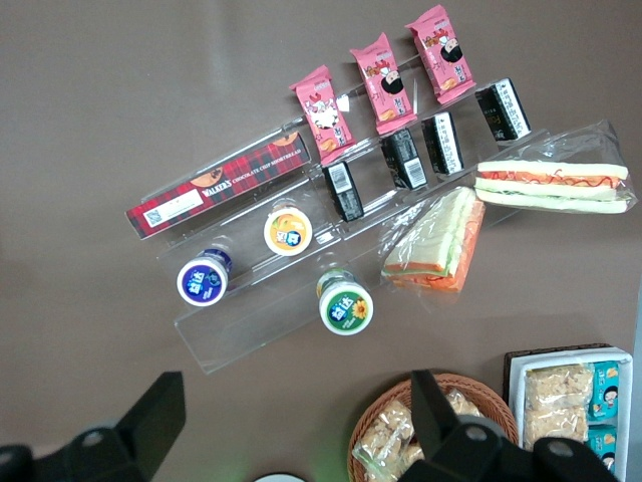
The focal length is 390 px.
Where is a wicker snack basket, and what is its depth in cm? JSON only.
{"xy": [489, 402], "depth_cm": 64.2}
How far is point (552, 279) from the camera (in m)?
0.668
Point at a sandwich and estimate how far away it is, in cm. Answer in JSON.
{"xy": [431, 258], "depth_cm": 38.4}
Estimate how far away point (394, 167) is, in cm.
48.6
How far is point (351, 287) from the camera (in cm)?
39.6
